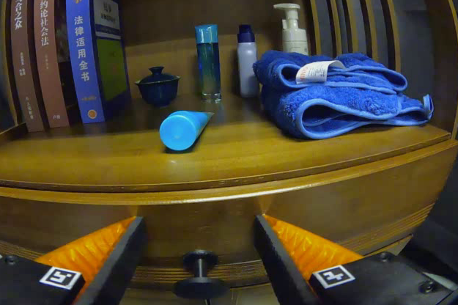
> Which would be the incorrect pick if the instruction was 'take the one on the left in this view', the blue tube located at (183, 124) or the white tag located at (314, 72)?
the white tag
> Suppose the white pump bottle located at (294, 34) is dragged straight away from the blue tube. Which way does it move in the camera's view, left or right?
right
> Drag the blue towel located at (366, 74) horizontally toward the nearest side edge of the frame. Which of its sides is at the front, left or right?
right
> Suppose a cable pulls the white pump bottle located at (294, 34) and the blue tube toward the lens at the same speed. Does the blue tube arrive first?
yes
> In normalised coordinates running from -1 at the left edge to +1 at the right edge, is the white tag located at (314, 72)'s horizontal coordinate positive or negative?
positive
